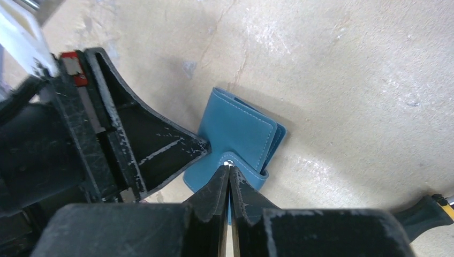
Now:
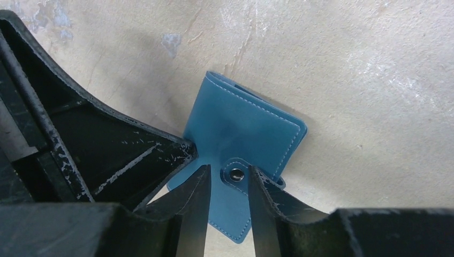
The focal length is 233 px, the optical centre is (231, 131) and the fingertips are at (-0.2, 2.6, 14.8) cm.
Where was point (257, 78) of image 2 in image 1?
[251, 92]
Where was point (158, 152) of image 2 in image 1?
[182, 145]
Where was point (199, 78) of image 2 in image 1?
[209, 93]
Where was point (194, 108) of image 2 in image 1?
[204, 115]
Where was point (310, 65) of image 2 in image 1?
[289, 81]
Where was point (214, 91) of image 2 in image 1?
[219, 103]
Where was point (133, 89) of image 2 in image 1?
[161, 103]
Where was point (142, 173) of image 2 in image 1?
[170, 157]
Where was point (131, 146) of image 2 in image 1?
[163, 137]
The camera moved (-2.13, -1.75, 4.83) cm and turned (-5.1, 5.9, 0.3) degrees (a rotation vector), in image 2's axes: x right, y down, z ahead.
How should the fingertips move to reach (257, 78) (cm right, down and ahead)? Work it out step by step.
Match in image 1: (251, 92)
Lens distortion: small
With the camera's turn undone = (251, 92) rotated by (5.1, -5.9, -0.3) degrees = (227, 70)
Shift in x = 227 - 257 = -30 px
Pixels from centre = 227 - 231 = -4 px
Depth = (focal length * move right - pixels from centre * move ahead) / shift = (233 * (-2.13) - (-4) * 4.83) / (-30) = (-496.29 - (-19.32)) / (-30) = -476.97 / (-30) = 15.9 cm
Right of the camera = (x - centre x) * depth / focal length = (257 - 231) * 15.9 / 233 = 1.8 cm
Down from the camera = (y - centre y) * depth / focal length = (78 - 131) * 15.9 / 233 = -3.6 cm
From the fingertips = (right, down, depth) - fingertips = (1.8, -3.6, 15.9) - (-0.2, 2.6, 14.8) = (2.0, -6.2, 1.1) cm
If I closed now, would that point be between the fingertips? no
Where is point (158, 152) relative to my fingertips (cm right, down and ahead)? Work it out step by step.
Match in image 1: (182, 145)
Lens distortion: small
With the camera's turn undone = (182, 145) rotated by (5.1, -5.9, -0.3) degrees = (156, 125)
Shift in y = 125 - 152 = -27 px
Pixels from centre = 125 - 131 = -6 px
Depth = (focal length * move down - pixels from centre * move ahead) / shift = (233 * (-1.75) - (-6) * 4.83) / (-27) = (-407.75 - (-28.98)) / (-27) = -378.77 / (-27) = 14.0 cm
Right of the camera = (x - centre x) * depth / focal length = (158 - 231) * 14.0 / 233 = -4.4 cm
Down from the camera = (y - centre y) * depth / focal length = (152 - 131) * 14.0 / 233 = 1.3 cm
From the fingertips = (right, down, depth) - fingertips = (-4.4, 1.3, 14.0) - (-0.2, 2.6, 14.8) = (-4.2, -1.3, -0.8) cm
If I closed now, would that point be between the fingertips? maybe
